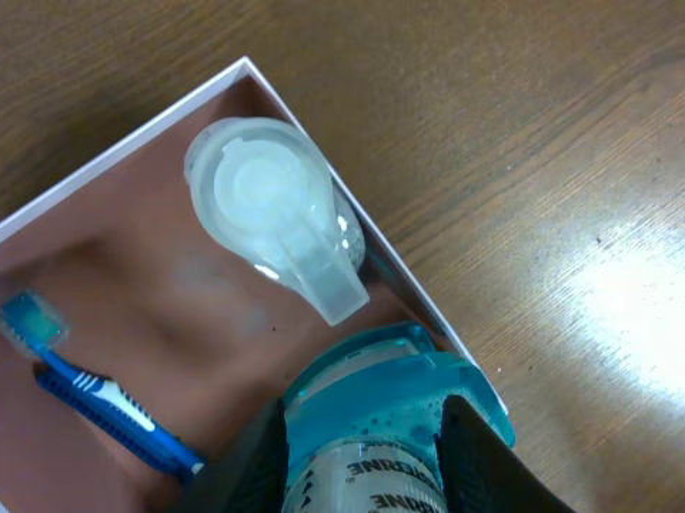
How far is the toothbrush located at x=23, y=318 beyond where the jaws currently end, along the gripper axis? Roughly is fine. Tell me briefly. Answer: 14cm forward.
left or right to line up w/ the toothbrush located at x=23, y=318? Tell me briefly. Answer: Looks like left.
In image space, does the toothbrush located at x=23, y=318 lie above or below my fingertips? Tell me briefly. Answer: The toothbrush located at x=23, y=318 appears above the fingertips in the photo.
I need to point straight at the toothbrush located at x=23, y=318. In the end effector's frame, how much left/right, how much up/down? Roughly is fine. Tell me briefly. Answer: It's 19cm left and 7cm down.
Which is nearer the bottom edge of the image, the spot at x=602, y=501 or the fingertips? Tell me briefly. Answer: The spot at x=602, y=501 is nearer the bottom of the image than the fingertips.
